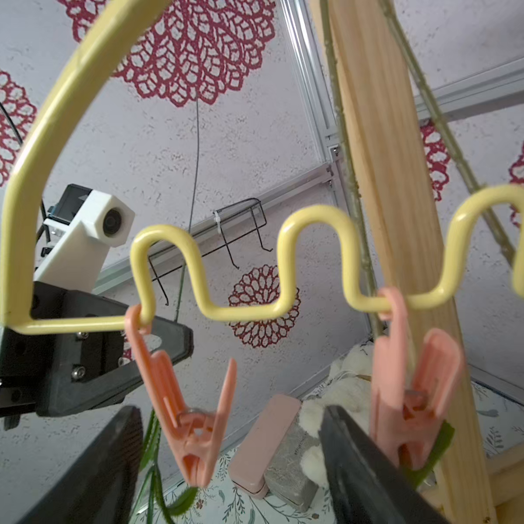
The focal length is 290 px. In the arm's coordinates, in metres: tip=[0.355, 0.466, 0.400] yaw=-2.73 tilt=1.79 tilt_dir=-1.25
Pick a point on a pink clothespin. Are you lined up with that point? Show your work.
Pink clothespin: pixel (407, 413)
Going straight down, the gripper lands at: (233, 423)
Offset right in the image: about 0.057 m
Offset up in the image: about 0.011 m
Image right, in the arm's axes = (cos(yaw), sin(yaw)) = (cos(-2.73), sin(-2.73)) = (-0.916, -0.400)
Image up, in the arm's axes = (-sin(yaw), cos(yaw)) = (0.400, -0.916)
Move = offset right * image right + offset up * image up = 0.057 * (-0.916, -0.400) + 0.011 * (0.400, -0.916) = (-0.048, -0.033) m
Goal = tip + move = (0.355, 0.466) + (-0.048, -0.033) = (0.307, 0.433) m
Distance to move = sqrt((-0.048)^2 + (-0.033)^2) = 0.058 m
Lined up (within 0.02 m)? 0.058 >= 0.02, so no
